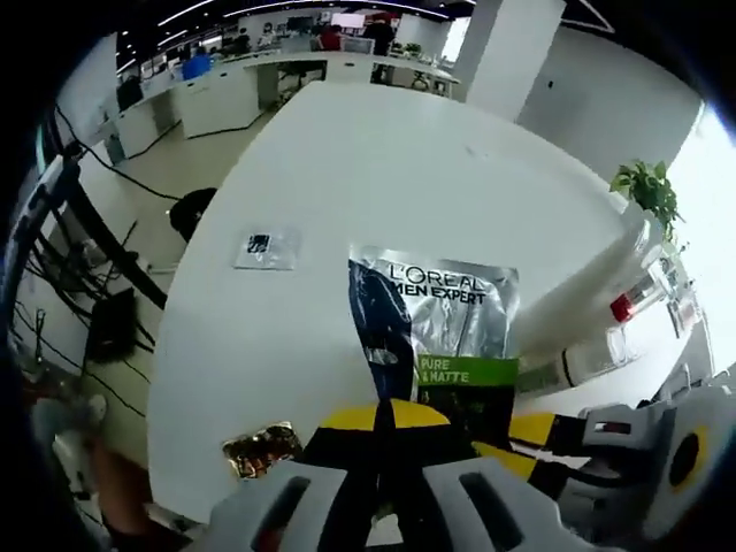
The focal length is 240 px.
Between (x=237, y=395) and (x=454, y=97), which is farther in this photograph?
(x=454, y=97)

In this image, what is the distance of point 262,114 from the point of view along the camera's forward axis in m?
2.000

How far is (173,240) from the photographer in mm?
1039

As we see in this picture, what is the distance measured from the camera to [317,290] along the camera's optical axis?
0.703ft

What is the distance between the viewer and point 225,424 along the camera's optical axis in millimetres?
140

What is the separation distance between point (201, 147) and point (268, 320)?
8.257ft

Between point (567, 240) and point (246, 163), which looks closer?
point (246, 163)

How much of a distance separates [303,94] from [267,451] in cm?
81.7

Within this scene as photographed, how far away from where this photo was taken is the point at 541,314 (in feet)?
0.433

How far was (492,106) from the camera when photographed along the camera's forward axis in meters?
1.809

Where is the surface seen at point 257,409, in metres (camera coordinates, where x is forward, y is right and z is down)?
(0.153, -0.094, 0.092)

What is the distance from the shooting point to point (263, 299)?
201 millimetres

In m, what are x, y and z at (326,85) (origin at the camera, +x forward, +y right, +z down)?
(0.609, -0.186, -0.715)

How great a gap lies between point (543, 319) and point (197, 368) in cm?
26.7

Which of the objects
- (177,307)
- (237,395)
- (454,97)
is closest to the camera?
(237,395)

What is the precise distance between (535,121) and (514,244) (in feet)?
10.485

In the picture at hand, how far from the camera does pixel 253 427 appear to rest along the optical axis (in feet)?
0.477

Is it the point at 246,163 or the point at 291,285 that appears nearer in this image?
the point at 291,285

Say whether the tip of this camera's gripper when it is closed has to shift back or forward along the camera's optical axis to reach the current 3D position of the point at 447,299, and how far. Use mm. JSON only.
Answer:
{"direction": "forward", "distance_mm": 21}

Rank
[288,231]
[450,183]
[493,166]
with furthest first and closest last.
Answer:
[493,166]
[450,183]
[288,231]

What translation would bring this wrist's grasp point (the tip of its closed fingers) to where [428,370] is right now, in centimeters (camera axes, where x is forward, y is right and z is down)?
(0.1, 2.9, -0.7)

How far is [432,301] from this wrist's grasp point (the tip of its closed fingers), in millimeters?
57

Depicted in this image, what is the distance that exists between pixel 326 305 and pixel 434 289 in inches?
4.05

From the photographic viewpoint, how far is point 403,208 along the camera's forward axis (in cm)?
29.1

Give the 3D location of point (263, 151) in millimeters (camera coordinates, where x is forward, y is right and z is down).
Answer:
(326, -194, -234)

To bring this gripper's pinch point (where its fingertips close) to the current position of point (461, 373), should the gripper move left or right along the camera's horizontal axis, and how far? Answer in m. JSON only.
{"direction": "right", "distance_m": 0.051}

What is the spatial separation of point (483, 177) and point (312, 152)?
0.999ft
